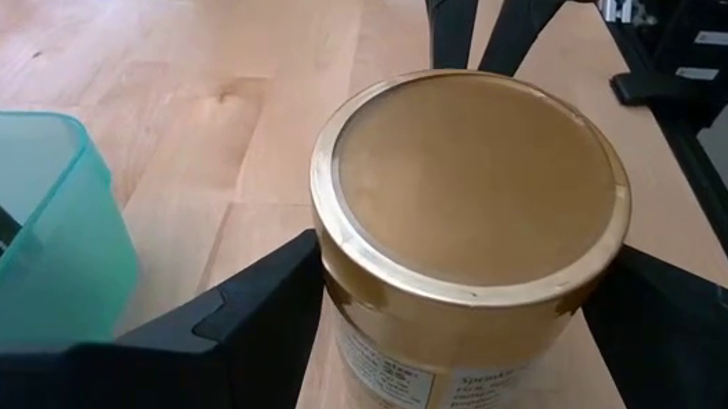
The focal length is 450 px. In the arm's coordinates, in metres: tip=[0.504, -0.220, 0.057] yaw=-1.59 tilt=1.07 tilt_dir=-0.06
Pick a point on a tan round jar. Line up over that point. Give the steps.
Tan round jar: pixel (473, 195)
Spot straight below the gripper: (445, 256)
Gap right in the picture ≈ 0.000 m
Gap up in the picture ≈ -0.008 m (measured parallel to the ground, though from here the point appears above the landing spot)
Picture right, in the arm's axes = (cos(yaw), sin(yaw)) = (cos(-1.59), sin(-1.59)) = (-0.019, -1.000)
Picture up, in the arm's axes = (-sin(yaw), cos(yaw)) = (1.000, -0.019)
Move = gap right × picture right + gap up × picture up = 0.000 × (-0.019, -1.000) + (-0.008) × (1.000, -0.019) = (-0.008, 0.000) m
Target = tip + move = (0.504, -0.220) + (-0.008, 0.000) = (0.496, -0.220) m
Length of the move = √((-0.008)² + 0.000²) = 0.008 m
Lined up before moving (within 0.02 m)? 0.008 < 0.02, so yes
